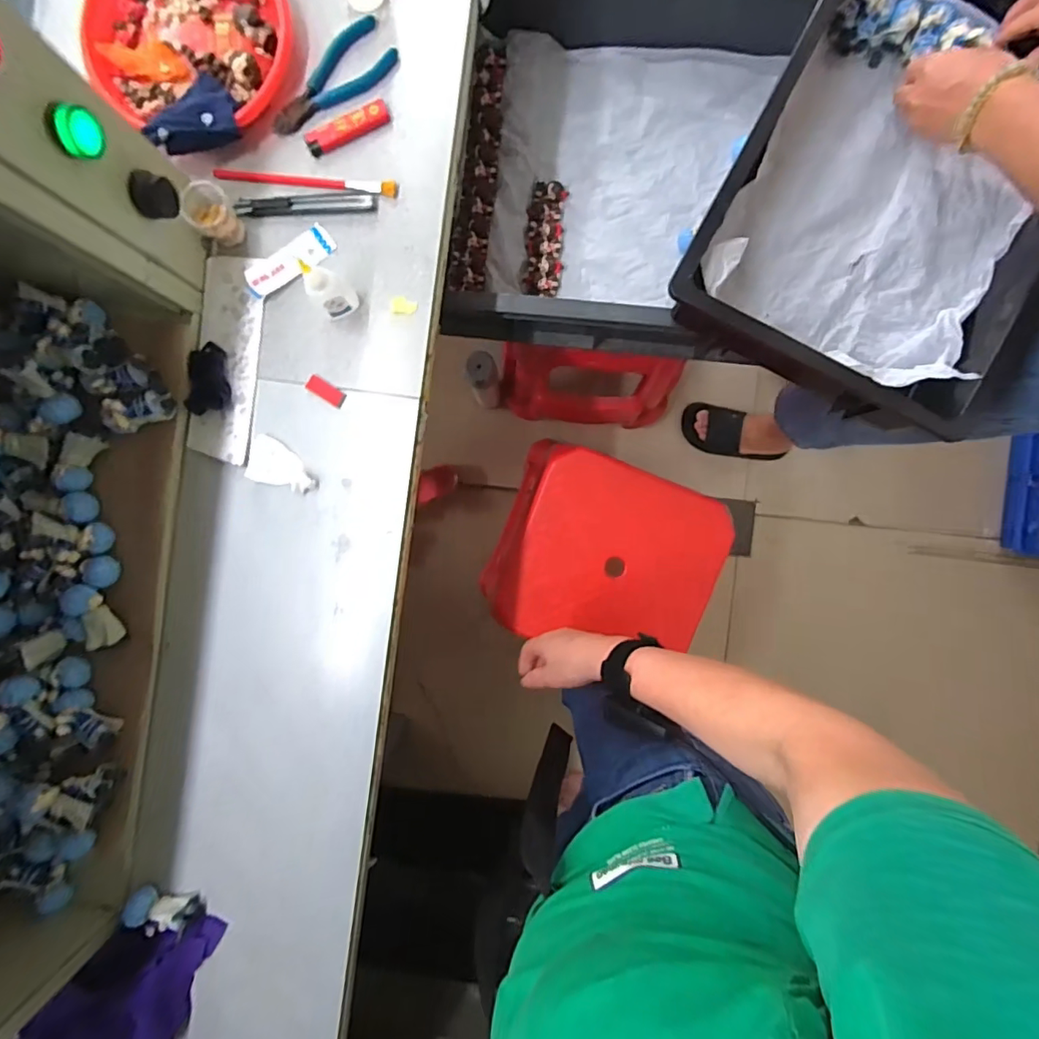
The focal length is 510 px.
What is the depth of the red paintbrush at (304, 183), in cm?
44.9
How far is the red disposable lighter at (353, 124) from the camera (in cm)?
44.6
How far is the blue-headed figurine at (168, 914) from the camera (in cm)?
45.5
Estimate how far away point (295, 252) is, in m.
0.447
